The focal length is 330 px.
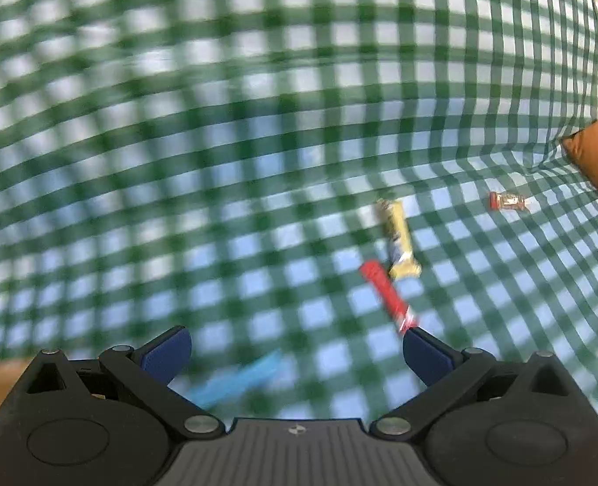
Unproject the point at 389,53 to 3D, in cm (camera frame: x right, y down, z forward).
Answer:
(12.5, -26.3, 38.5)

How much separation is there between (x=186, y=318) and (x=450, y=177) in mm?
460

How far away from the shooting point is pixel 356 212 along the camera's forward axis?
0.465 meters

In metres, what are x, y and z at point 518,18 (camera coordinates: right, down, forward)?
(0.384, -0.397, 0.370)

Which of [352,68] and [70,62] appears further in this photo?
[352,68]

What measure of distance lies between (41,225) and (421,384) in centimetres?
55.9

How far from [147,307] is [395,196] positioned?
38.4 centimetres

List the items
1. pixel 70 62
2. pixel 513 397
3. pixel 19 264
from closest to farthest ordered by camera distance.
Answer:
pixel 513 397
pixel 70 62
pixel 19 264

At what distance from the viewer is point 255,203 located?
1.504 feet

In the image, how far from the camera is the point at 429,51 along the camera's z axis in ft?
1.282

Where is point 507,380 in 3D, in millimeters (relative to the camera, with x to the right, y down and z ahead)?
(62, 41, 76)

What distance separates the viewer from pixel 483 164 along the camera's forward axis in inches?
20.52

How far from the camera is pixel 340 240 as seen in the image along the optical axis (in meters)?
0.440

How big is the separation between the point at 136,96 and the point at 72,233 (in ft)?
0.752

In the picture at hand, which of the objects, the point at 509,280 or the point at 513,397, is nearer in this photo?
the point at 513,397

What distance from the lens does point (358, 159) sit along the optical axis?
1.572ft

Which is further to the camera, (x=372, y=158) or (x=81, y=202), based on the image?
(x=372, y=158)

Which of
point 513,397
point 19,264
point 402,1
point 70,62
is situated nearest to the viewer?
point 513,397

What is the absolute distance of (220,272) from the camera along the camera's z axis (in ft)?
1.343

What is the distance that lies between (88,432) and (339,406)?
0.304m

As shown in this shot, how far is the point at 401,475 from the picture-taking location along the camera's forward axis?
44 millimetres

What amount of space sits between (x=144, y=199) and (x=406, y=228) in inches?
14.72

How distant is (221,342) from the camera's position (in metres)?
0.352
